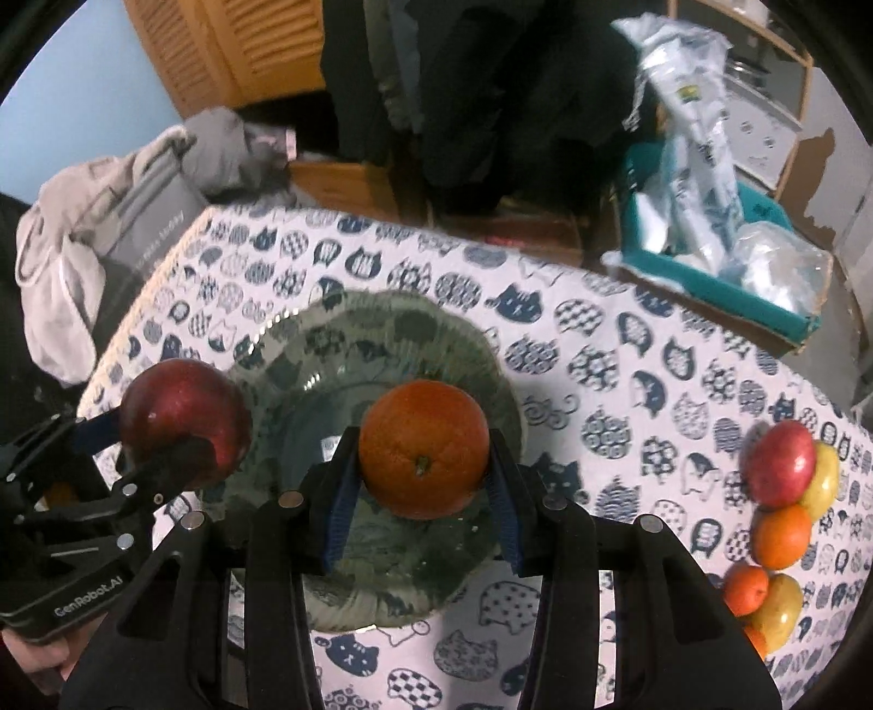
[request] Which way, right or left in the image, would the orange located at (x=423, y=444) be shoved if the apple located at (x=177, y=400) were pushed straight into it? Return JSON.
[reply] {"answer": "right"}
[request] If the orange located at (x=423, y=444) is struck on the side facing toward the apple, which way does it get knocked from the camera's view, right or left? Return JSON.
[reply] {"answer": "right"}
